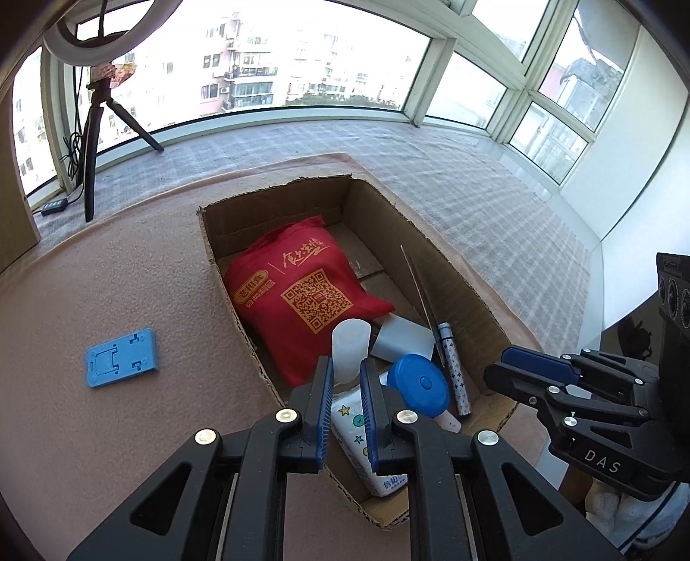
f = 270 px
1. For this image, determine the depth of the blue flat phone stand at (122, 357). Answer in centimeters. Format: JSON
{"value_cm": 15.4}
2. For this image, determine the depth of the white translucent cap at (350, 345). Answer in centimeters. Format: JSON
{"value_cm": 11.8}
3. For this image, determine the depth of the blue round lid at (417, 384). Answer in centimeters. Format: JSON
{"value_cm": 16.8}
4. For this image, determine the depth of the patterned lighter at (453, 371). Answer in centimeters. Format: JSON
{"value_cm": 19.8}
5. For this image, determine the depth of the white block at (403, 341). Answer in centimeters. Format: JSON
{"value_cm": 20.0}
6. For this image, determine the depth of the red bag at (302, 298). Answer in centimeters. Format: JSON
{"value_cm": 17.4}
